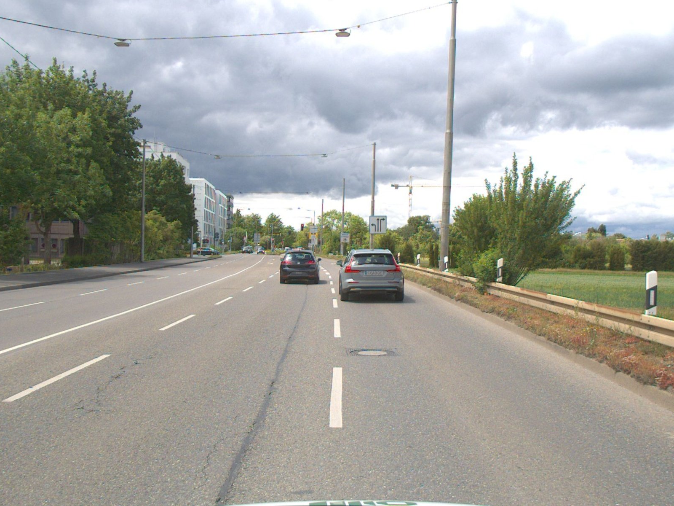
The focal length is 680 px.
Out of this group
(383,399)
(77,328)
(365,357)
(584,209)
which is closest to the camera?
(383,399)

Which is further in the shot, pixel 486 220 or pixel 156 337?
pixel 486 220

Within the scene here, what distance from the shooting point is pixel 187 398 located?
6933mm

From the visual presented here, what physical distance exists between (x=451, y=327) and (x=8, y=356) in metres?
7.78

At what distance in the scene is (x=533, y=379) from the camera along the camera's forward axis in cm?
810

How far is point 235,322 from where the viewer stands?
1393 cm

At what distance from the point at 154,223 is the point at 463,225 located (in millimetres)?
49378

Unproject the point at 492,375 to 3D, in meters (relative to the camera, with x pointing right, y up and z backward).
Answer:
(1.89, -1.41, -8.31)

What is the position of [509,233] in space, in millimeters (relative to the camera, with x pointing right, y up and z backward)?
(4344, 458, -17182)

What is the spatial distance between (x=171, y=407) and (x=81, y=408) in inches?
32.4

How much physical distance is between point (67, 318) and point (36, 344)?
165 inches

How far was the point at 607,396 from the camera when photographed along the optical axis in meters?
7.21

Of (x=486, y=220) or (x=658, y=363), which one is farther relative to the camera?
(x=486, y=220)

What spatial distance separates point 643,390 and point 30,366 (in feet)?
23.9

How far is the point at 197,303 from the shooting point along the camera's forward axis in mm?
18451

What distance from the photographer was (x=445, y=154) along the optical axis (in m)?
25.8

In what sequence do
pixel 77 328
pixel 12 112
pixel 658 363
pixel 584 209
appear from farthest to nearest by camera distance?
pixel 12 112 → pixel 584 209 → pixel 77 328 → pixel 658 363

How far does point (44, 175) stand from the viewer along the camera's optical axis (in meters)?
33.1

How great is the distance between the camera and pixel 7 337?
450 inches

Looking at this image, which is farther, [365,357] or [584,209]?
[584,209]

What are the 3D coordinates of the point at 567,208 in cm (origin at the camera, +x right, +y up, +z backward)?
(538, 100, -1593)

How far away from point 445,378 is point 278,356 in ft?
8.68

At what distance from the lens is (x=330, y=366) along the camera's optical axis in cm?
899
